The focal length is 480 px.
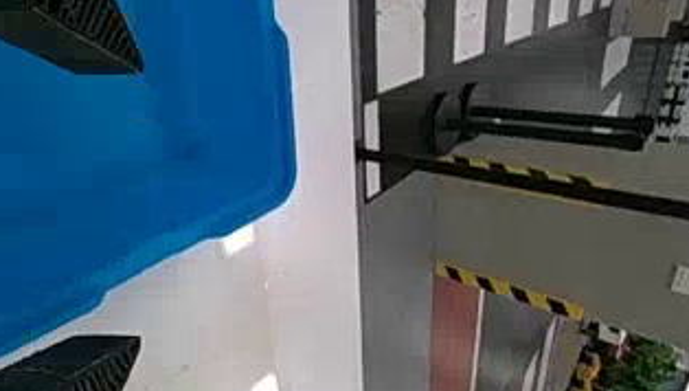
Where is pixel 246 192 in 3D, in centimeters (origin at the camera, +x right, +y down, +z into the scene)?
(-6.9, -0.2, 33.2)

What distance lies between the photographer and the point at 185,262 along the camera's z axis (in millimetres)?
378

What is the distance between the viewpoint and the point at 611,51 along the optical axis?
6157 millimetres

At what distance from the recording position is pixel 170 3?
12.55 inches

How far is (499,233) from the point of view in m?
2.504

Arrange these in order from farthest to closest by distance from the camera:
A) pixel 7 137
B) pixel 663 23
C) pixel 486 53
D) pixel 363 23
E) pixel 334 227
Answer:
pixel 663 23 > pixel 486 53 > pixel 363 23 > pixel 334 227 > pixel 7 137

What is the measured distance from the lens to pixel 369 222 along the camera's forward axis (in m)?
2.137

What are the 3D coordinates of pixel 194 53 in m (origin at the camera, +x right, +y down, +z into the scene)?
(-0.107, -0.101, 0.332)

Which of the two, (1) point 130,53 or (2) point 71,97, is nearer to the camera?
(1) point 130,53

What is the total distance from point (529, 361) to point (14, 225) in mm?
6403

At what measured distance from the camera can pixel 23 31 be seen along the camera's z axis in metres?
0.143

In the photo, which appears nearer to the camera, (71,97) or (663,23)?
(71,97)

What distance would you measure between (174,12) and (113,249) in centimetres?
17.0

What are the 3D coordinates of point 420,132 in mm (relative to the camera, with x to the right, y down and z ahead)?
(365, -307, 2369)

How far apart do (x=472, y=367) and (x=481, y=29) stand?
2662mm

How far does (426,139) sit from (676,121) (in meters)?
9.825

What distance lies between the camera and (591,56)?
5264 mm

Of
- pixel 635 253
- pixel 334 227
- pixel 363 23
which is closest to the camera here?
pixel 334 227

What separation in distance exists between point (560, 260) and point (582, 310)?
278mm

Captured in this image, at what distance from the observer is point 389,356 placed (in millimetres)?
2633

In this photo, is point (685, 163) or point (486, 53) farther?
point (486, 53)

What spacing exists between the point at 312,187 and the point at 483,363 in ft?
13.744

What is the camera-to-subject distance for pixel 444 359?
337.4cm
